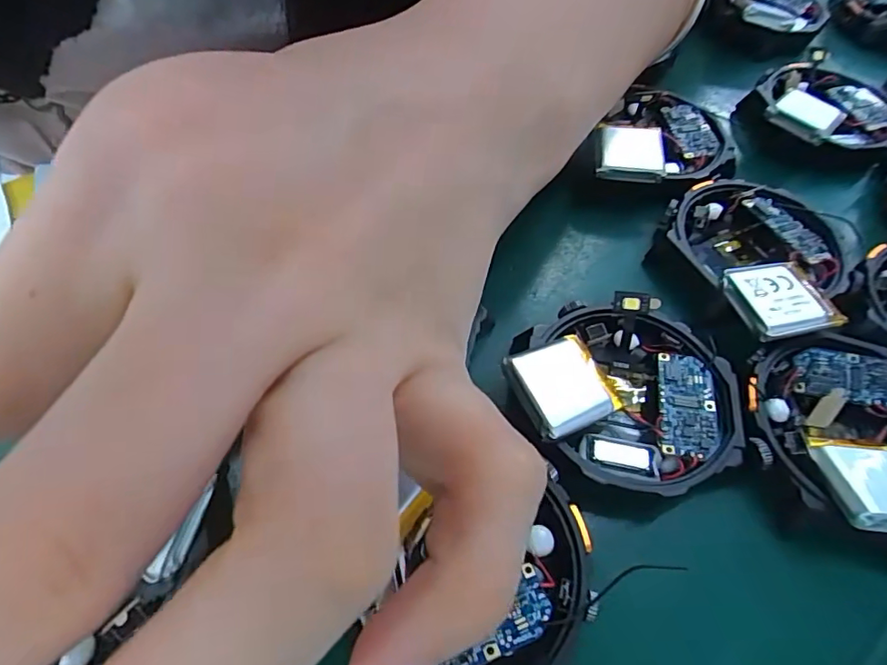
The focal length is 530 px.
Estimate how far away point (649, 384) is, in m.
0.118
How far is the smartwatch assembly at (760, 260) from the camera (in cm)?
15.0
